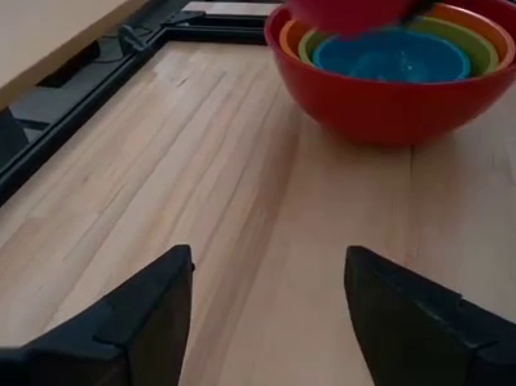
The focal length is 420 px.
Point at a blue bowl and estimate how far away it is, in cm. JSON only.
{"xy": [393, 54], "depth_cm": 47.4}
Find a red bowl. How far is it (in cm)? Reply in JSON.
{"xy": [382, 112], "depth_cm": 36.2}
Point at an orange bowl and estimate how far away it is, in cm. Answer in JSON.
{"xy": [497, 35], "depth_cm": 41.7}
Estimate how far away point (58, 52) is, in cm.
64.2
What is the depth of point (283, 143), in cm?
47.2
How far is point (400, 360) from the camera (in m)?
0.079
